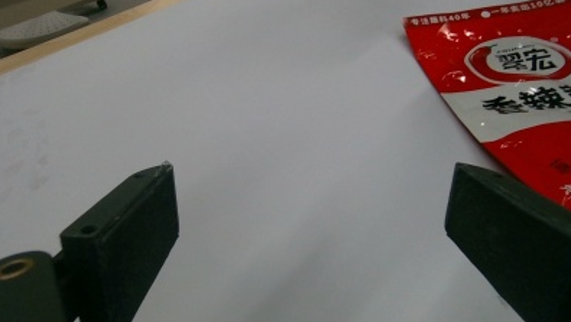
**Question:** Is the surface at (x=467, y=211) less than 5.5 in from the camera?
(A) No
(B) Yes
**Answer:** (B)

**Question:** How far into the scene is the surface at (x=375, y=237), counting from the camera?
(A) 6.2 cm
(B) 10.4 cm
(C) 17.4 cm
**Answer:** (C)

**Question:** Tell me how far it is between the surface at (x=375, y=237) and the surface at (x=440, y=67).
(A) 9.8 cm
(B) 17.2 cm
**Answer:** (B)

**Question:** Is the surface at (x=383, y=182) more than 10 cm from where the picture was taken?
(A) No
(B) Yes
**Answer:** (B)

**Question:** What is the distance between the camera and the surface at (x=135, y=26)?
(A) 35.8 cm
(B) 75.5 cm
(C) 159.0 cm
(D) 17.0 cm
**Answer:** (A)

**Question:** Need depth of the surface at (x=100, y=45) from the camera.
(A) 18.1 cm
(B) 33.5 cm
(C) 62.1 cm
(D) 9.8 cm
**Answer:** (B)

